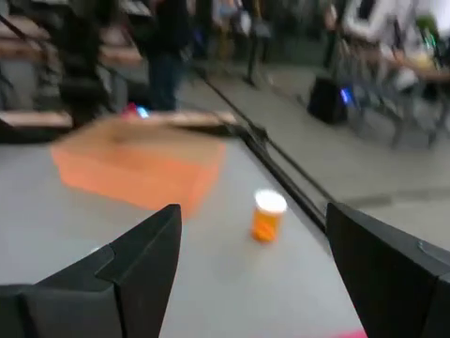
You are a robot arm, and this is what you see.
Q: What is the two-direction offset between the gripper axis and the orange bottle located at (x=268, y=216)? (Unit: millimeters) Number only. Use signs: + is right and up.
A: 37, -149
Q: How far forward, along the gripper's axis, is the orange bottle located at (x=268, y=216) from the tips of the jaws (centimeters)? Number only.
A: 26.2
